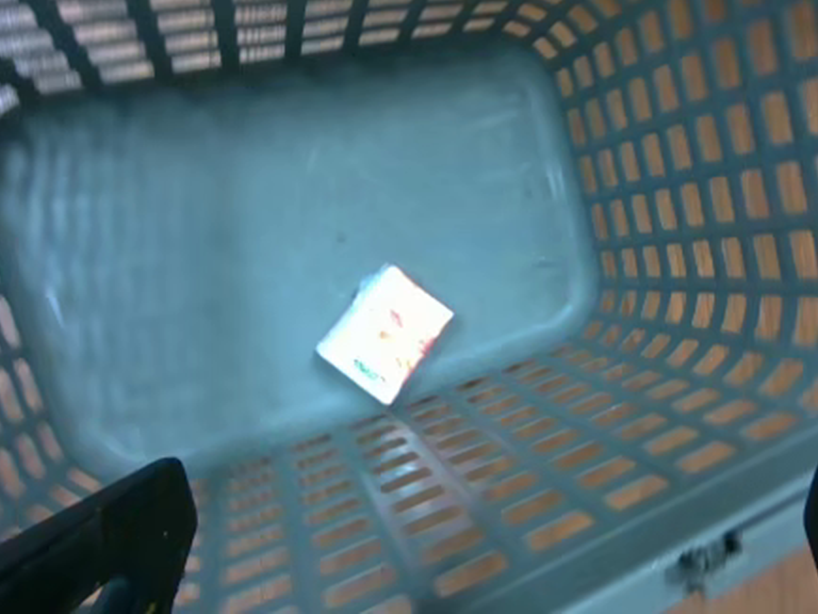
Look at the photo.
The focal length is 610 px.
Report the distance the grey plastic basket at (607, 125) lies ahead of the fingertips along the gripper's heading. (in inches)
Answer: 13.5 inches
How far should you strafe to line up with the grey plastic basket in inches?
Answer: 2.8 inches to the right
